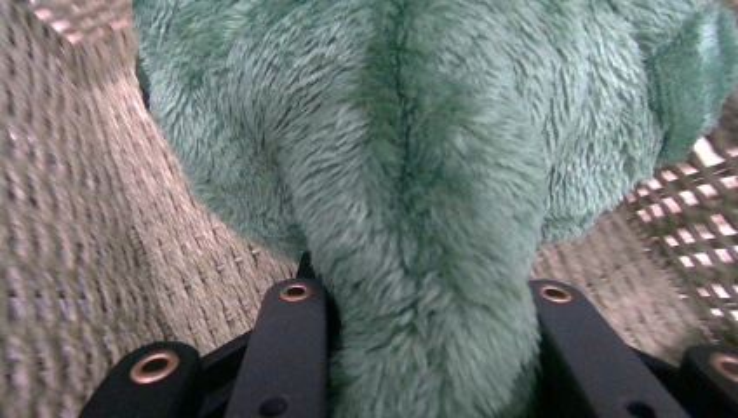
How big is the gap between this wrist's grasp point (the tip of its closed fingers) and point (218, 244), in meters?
0.144

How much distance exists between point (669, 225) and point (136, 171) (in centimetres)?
29.7

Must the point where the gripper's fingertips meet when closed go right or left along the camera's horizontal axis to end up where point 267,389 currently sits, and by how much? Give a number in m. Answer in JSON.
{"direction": "left", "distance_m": 0.024}

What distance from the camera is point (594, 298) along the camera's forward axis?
0.196 metres

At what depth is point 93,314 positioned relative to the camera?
16.7 centimetres

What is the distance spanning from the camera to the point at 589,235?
203mm

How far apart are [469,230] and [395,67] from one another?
0.033 m

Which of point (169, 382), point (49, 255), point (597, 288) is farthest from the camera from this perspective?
point (597, 288)

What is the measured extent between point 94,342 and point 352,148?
0.162 metres

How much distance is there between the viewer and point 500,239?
6.5cm

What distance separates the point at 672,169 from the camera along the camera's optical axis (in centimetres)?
16.1

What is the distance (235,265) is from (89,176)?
0.098 m

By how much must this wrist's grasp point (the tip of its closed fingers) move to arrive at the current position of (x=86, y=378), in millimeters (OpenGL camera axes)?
(-123, -60, -37)

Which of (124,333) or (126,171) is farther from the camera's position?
(126,171)

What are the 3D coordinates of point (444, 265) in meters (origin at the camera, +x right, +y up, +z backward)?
(0.013, -0.009, -0.064)

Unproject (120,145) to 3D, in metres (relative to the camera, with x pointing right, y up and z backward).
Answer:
(-0.160, 0.041, -0.242)

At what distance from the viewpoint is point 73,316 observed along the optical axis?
159mm

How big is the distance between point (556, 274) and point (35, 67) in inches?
12.23

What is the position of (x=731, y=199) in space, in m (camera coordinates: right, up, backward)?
(0.140, 0.004, -0.145)

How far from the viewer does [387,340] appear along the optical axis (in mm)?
63

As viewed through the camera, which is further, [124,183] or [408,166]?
[124,183]

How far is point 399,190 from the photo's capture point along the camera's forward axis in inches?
2.69

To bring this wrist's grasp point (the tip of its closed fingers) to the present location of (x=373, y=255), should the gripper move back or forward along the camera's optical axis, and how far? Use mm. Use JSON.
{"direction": "back", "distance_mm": 46}

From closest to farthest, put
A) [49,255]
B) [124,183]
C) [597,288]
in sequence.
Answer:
[49,255]
[597,288]
[124,183]

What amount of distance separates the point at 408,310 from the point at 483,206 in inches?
0.87

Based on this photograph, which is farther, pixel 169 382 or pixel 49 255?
pixel 49 255

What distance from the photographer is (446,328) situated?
6.1 cm
